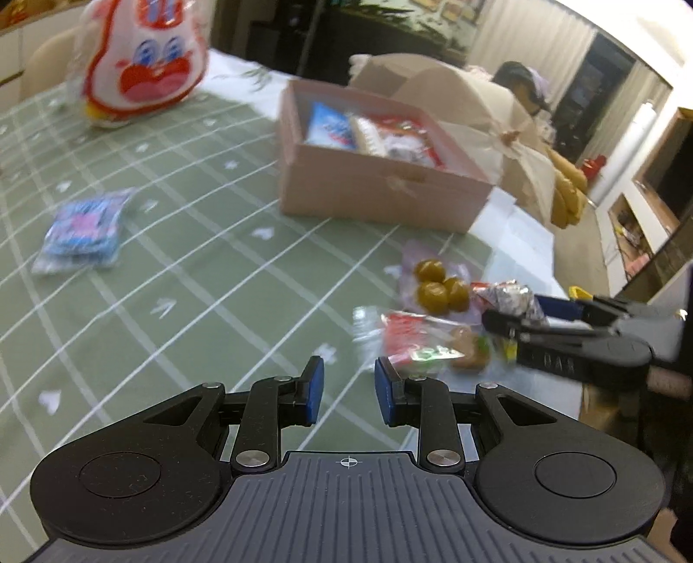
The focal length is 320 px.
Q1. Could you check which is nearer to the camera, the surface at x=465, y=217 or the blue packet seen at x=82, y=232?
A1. The blue packet seen at x=82, y=232 is nearer the lens.

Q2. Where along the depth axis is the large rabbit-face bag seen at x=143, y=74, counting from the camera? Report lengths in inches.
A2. 10.6 inches.

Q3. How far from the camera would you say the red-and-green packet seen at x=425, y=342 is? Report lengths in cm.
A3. Estimated at 21.0 centimeters.

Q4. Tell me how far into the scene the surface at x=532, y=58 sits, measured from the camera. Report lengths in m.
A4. I'd say 2.981 meters.

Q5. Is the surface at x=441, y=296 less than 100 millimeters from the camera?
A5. no

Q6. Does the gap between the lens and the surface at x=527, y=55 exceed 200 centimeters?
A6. yes

